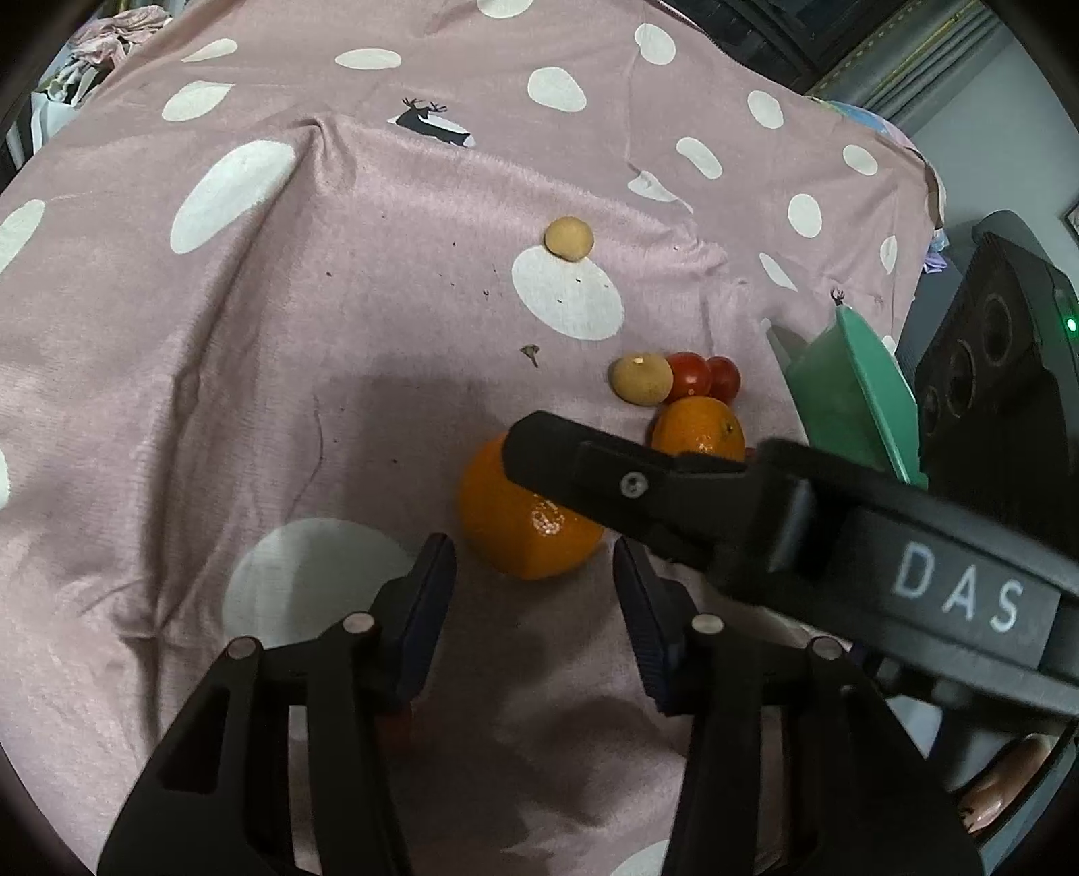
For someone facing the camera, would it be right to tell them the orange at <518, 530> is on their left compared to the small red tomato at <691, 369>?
no
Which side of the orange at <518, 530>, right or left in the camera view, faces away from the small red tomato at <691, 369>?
left
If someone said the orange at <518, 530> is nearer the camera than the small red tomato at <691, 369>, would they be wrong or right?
right
